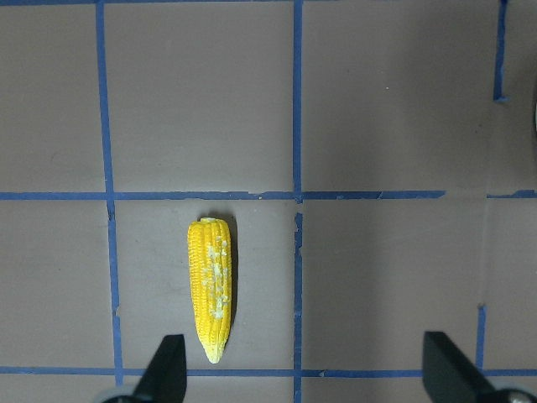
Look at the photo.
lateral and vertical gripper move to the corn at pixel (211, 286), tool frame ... Left by 8.5 cm, down by 7.4 cm.
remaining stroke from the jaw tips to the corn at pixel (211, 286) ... 29.0 cm.
